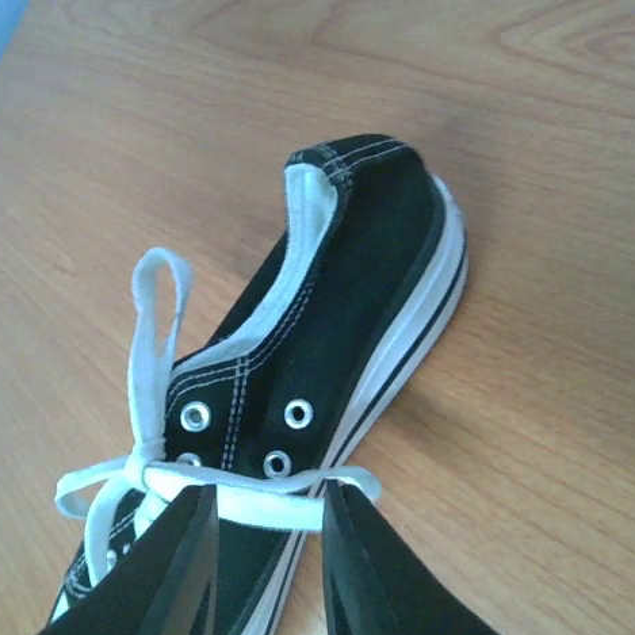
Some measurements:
Operator: Does the shoe near 260,416 appear to the left or to the right of the white sole near 427,312 in the frame?
Robot: Left
Operator: Compared to the white sole near 427,312, does the metal eyelet near 195,419 lie to the left or the right in this wrist-camera image?
Robot: Left
Operator: Would the gripper's fingertips be past the metal eyelet near 195,419 after a 10cm push forward? Reply YES or NO.
Robot: YES
